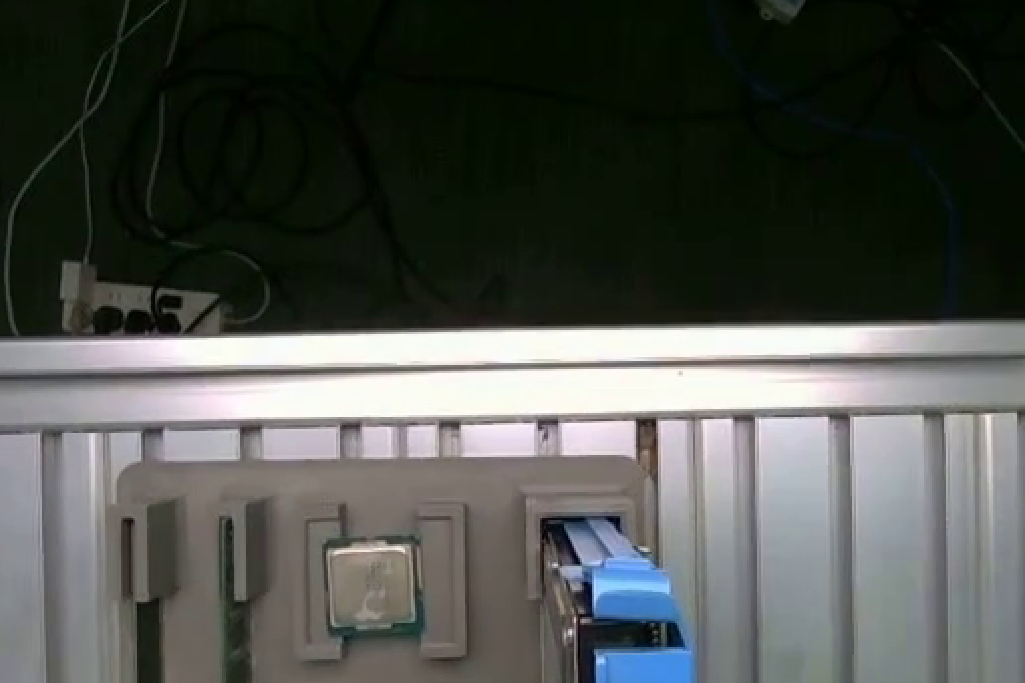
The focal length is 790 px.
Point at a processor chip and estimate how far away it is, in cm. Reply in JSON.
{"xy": [372, 574], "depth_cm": 29.5}
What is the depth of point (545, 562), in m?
0.262
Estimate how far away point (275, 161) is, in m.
1.144
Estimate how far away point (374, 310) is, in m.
1.143
